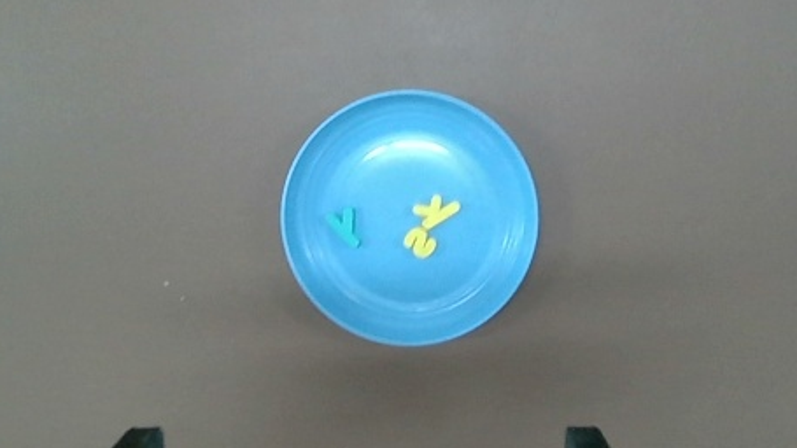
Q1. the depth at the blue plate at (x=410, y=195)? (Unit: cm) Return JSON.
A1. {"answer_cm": 53.9}

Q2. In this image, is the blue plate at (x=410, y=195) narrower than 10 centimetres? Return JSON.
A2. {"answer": false}

